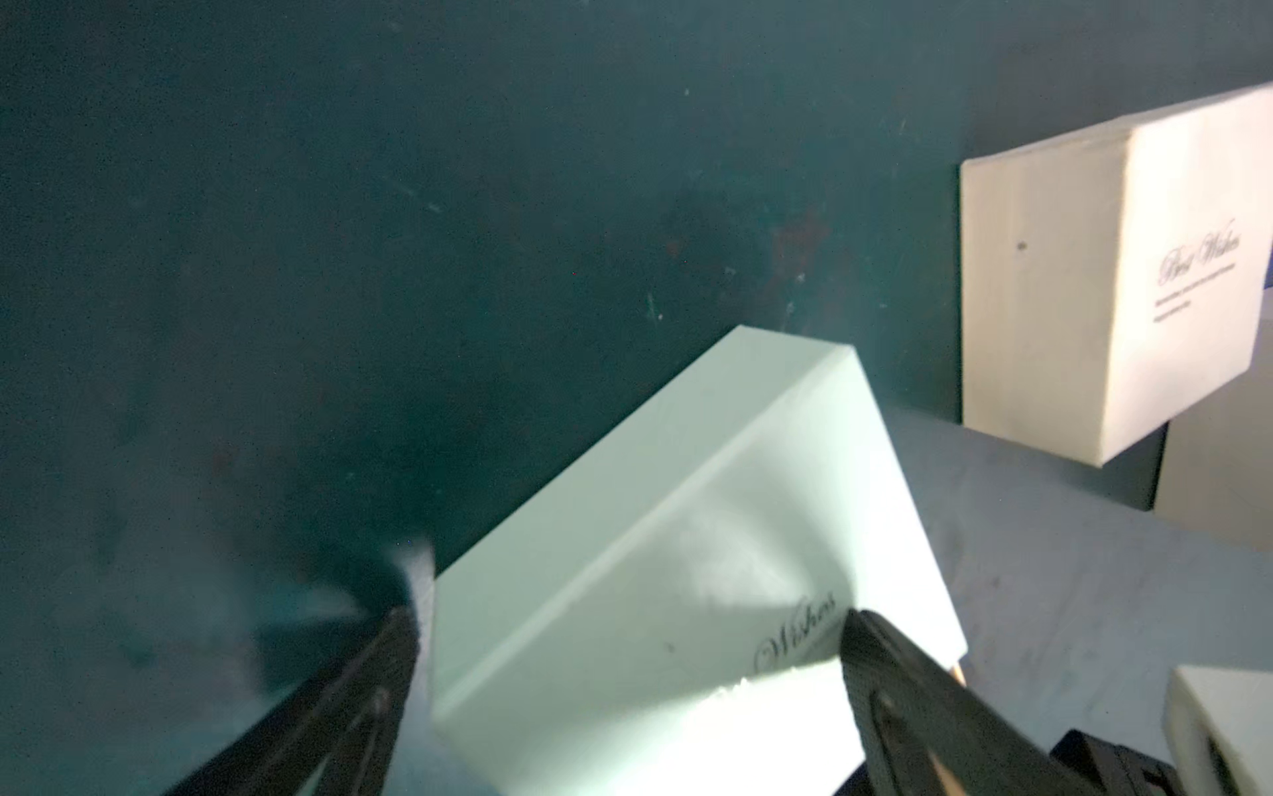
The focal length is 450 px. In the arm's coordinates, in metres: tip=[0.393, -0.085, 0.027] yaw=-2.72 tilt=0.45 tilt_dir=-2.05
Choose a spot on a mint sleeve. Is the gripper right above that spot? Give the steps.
Mint sleeve: pixel (654, 552)
Going straight down, the gripper lands at: (632, 640)
Gap right in the picture: about -0.001 m
Gap up in the picture: about 0.027 m
Picture right, in the arm's axes = (cos(yaw), sin(yaw)) = (cos(-2.72), sin(-2.72)) = (-0.912, -0.409)
Picture up, in the arm's axes = (-sin(yaw), cos(yaw)) = (0.409, -0.912)
Move = gap right * picture right + gap up * picture up = -0.001 * (-0.912, -0.409) + 0.027 * (0.409, -0.912) = (0.012, -0.024) m
Target = tip + move = (0.393, -0.085) + (0.012, -0.024) = (0.405, -0.109) m
Length of the move = sqrt(0.012^2 + (-0.024)^2) = 0.027 m
Lined up (within 0.02 m)? 0.027 >= 0.02, so no
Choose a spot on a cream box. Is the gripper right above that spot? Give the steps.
Cream box: pixel (1048, 297)
Going straight down, the gripper lands at: (632, 640)
Gap right in the picture: about 0.116 m
Gap up in the picture: about 0.066 m
Picture right, in the arm's axes = (cos(yaw), sin(yaw)) = (cos(-2.72), sin(-2.72)) = (-0.912, -0.409)
Picture up, in the arm's axes = (-sin(yaw), cos(yaw)) = (0.409, -0.912)
Move = gap right * picture right + gap up * picture up = 0.116 * (-0.912, -0.409) + 0.066 * (0.409, -0.912) = (-0.079, -0.108) m
Target = tip + move = (0.393, -0.085) + (-0.079, -0.108) = (0.314, -0.193) m
Length of the move = sqrt((-0.079)^2 + (-0.108)^2) = 0.134 m
Lined up (within 0.02 m)? 0.134 >= 0.02, so no
